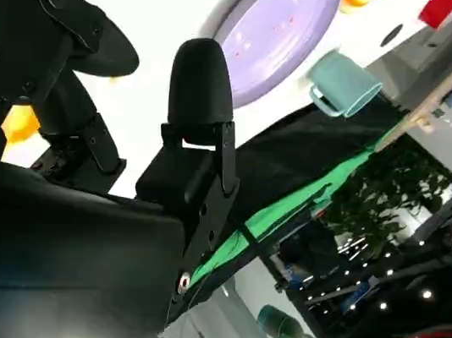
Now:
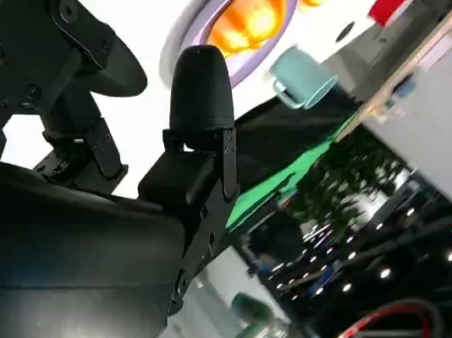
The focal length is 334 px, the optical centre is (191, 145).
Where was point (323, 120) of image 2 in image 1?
[363, 129]
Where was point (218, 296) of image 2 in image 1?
[245, 306]
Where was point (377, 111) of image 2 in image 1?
[423, 120]
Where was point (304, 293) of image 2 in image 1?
[336, 308]
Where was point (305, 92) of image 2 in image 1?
[345, 99]
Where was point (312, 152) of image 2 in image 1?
[350, 162]
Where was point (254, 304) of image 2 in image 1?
[281, 318]
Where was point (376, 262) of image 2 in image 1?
[417, 281]
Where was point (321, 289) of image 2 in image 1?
[354, 306]
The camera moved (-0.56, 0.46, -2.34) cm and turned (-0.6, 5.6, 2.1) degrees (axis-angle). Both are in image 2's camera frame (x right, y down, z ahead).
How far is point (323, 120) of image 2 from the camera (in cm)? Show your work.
Match in image 1: (363, 129)
Lens distortion: small
With the camera's turn undone = (363, 129) rotated by (0.6, -5.6, -2.1) degrees = (323, 121)
Parallax in y = 121 - 120 = 1 px, too small to triangulate
Estimated depth ≈ 112.6 cm
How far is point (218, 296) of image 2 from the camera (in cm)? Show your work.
Match in image 1: (245, 306)
Lens distortion: small
With the camera's turn undone = (245, 306) rotated by (0.6, -5.6, -2.1) degrees = (217, 298)
Parallax in y = 298 - 296 = 2 px, too small to triangulate
Estimated depth ≈ 181.4 cm
